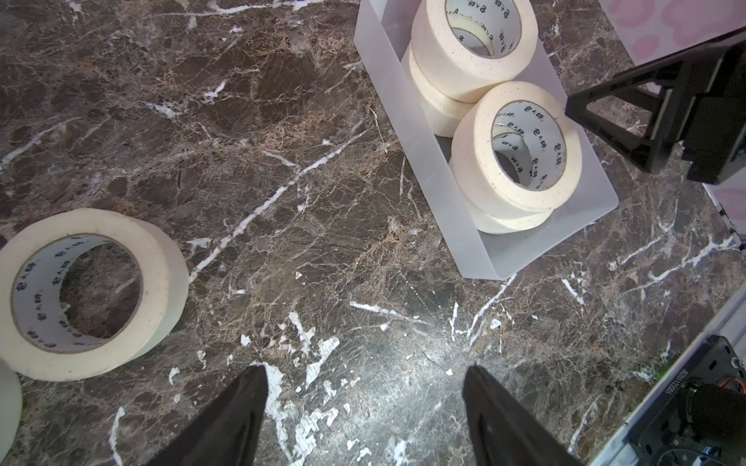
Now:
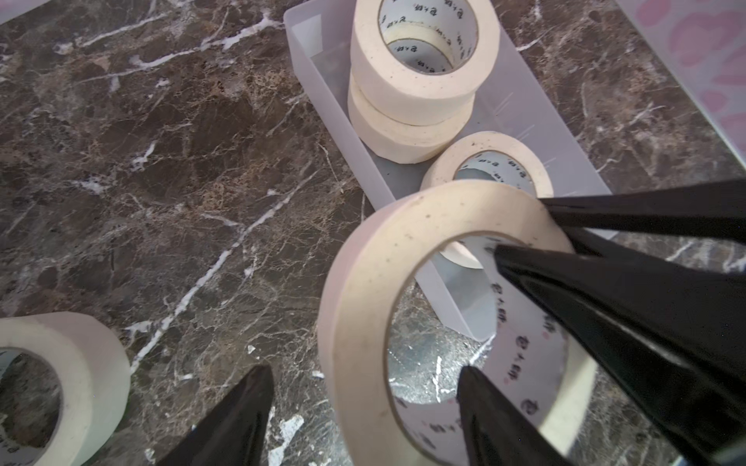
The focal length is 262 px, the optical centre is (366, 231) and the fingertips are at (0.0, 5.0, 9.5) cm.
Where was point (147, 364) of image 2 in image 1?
[204, 276]
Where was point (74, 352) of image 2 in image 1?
[155, 246]
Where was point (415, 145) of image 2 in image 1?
[458, 118]
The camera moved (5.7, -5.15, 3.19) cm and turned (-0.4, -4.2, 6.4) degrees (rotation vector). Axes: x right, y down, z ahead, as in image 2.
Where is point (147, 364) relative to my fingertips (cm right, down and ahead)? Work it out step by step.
Same point in image 1: (204, 276)
Lens distortion: small
Without the rotation = (204, 276) rotated by (0.4, 4.2, -6.4) degrees = (235, 288)
Parallax in x = 235 − 147 = 88 px
Pixels from centre = 235 − 366 = -131 px
Depth = (focal length × move right − pixels from centre × move ahead) / parallax = (262 × 5.7 − (-131) × 3.19) / 88 = (1493.4 − (-417.89)) / 88 = 1911.29 / 88 = 21.7 cm
Right of the camera ≈ -18.2 cm
Down from the camera ≈ 10.4 cm
From the fingertips = (right, down, depth) − fingertips = (-18.2, 10.4, 21.7) − (0.0, 5.0, 9.5) = (-18.2, 5.4, 12.2) cm
Between the fingers? no
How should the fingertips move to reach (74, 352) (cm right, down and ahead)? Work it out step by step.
Same point in image 1: (155, 246)
Lens distortion: small
Without the rotation = (155, 246) rotated by (0.4, 4.2, -6.4) degrees = (188, 265)
Parallax in x = 188 − 74 = 114 px
Pixels from centre = 188 − 366 = -178 px
Depth = (focal length × move right − pixels from centre × move ahead) / parallax = (262 × 5.7 − (-178) × 3.19) / 114 = (1493.4 − (-567.82)) / 114 = 2061.22 / 114 = 18.1 cm
Right of the camera ≈ -20.3 cm
Down from the camera ≈ 7.9 cm
From the fingertips = (right, down, depth) − fingertips = (-20.3, 7.9, 18.1) − (0.0, 5.0, 9.5) = (-20.3, 2.9, 8.6) cm
Between the fingers? no
